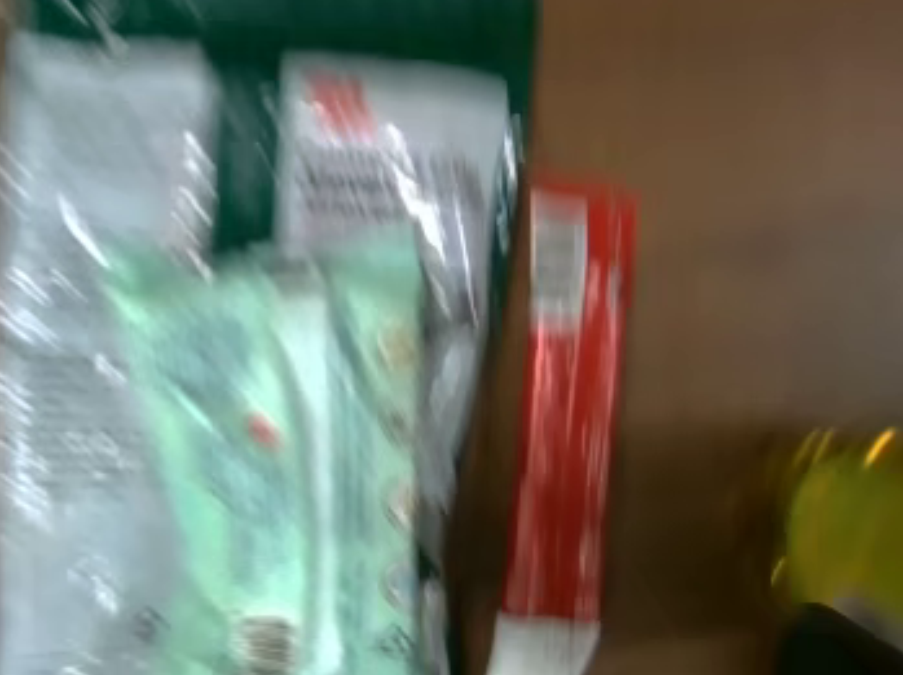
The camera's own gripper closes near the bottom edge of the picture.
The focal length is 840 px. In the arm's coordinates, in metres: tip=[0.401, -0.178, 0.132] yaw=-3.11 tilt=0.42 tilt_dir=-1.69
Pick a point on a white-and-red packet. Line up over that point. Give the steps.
White-and-red packet: pixel (580, 215)
Where the gripper would land: (348, 486)
Gap right in the picture ~ 0.066 m
Gap up in the picture ~ 0.069 m
Picture right, in the arm's axes = (cos(yaw), sin(yaw)) = (cos(-3.11), sin(-3.11)) = (-1.000, -0.032)
Picture up, in the arm's axes = (-sin(yaw), cos(yaw)) = (0.032, -1.000)
Move = gap right * picture right + gap up * picture up = 0.066 * (-1.000, -0.032) + 0.069 * (0.032, -1.000) = (-0.064, -0.071) m
Goal = tip + move = (0.401, -0.178) + (-0.064, -0.071) = (0.337, -0.249) m
Length of the move = sqrt((-0.064)**2 + (-0.071)**2) = 0.096 m
Already lined up (within 0.02 m)? 0.096 >= 0.02, so no
